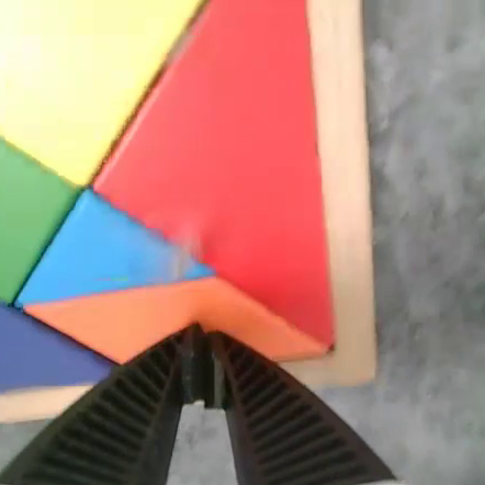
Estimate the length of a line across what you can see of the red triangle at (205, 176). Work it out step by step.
True span ≈ 5.1 cm
Edges: (94, 186), (318, 167)
Span in the image = √((318 - 94)² + (186 - 167)²) = 225 px
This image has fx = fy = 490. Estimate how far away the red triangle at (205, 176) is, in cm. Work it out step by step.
Depth = focal length × true span / span in the image = 490 × 5.1 / 225 = 11.1 cm
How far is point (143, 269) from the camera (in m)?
0.122
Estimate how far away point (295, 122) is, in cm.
10.6
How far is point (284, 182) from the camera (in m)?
0.112
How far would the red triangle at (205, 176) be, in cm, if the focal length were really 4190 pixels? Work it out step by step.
Depth = focal length × true span / span in the image = 4190 × 5.1 / 225 = 95.0 cm
